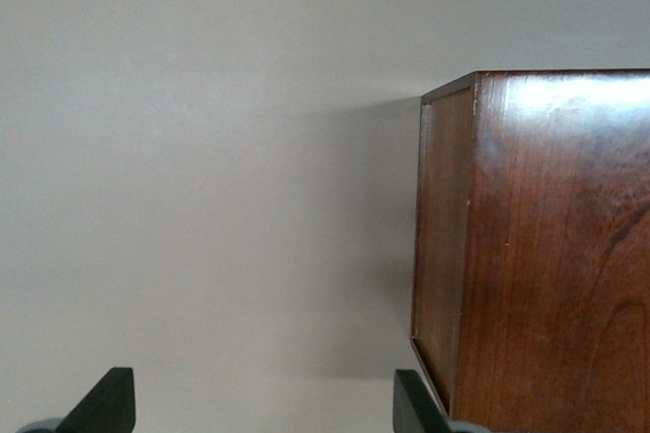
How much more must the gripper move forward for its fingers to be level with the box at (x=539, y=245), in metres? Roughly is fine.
0.23 metres
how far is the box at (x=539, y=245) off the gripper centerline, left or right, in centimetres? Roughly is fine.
Right: 23 centimetres
